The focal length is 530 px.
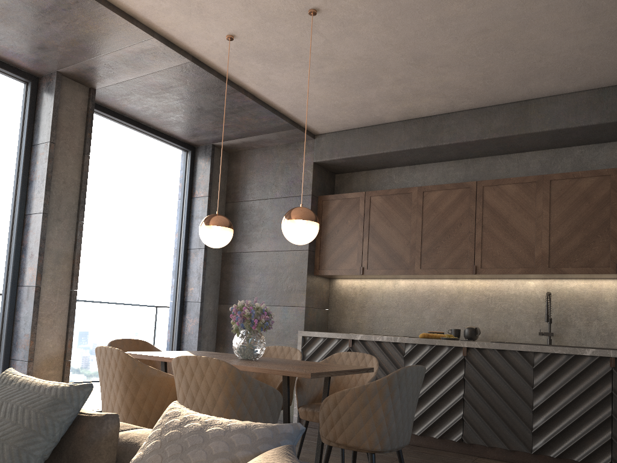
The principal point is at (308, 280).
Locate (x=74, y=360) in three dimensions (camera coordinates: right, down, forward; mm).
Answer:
(-2161, 743, 4912)

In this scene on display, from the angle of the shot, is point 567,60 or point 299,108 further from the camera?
point 299,108

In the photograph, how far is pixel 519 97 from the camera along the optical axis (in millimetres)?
4572

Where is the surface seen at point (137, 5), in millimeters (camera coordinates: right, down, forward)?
(-1135, -1818, 3525)

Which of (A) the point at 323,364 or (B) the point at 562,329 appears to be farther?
(B) the point at 562,329

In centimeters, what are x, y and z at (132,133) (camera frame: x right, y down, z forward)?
(-181, -151, 547)

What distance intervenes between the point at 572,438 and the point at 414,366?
6.95 feet

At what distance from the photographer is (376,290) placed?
5695 mm

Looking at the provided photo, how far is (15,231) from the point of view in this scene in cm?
441

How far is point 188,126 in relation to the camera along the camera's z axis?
554 cm

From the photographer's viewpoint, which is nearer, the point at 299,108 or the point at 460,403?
the point at 460,403

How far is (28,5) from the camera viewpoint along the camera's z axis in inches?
138

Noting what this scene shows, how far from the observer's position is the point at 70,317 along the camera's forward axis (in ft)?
14.9

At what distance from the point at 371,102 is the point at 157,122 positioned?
223 cm

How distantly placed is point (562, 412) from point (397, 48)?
119 inches

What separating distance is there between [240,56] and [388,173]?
2.22 m

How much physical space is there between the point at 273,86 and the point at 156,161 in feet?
5.90

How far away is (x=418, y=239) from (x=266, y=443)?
3954 mm

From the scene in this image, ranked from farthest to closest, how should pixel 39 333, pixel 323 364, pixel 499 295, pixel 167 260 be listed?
pixel 167 260 → pixel 499 295 → pixel 39 333 → pixel 323 364

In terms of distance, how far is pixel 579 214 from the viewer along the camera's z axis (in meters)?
4.42

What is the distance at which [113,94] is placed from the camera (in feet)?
15.9

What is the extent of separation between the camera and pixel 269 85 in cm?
461

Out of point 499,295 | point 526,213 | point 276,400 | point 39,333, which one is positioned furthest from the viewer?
point 499,295
